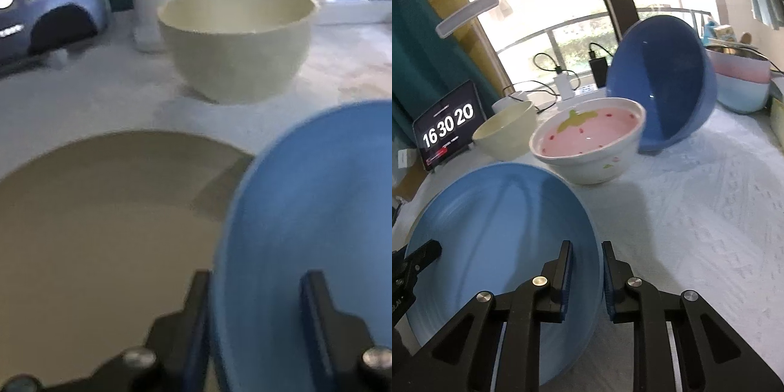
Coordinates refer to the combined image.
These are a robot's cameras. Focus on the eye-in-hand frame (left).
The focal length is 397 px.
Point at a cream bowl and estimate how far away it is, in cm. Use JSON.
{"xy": [236, 40], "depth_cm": 23.0}
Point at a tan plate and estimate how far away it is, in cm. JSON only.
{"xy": [65, 273], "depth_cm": 17.3}
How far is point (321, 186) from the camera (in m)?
0.161
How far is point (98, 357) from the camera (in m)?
0.146
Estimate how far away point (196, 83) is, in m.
0.271
